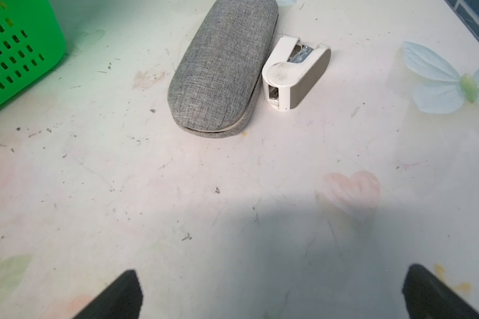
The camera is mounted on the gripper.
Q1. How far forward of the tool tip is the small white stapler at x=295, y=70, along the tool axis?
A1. Along the tool axis, the small white stapler at x=295, y=70 sits beyond the tool tip by 13.5 centimetres.

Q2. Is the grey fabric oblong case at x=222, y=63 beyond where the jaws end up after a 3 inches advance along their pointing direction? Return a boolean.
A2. true

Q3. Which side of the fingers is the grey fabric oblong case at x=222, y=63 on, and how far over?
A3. To line the gripper up with the grey fabric oblong case at x=222, y=63, it needs to move 3.3 centimetres left.

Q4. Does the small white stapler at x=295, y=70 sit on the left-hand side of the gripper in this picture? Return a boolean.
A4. false

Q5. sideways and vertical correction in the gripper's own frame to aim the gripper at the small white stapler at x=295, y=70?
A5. The in-plane displacement from the gripper axis to the small white stapler at x=295, y=70 amounts to 2.1 centimetres right and 3.1 centimetres up.

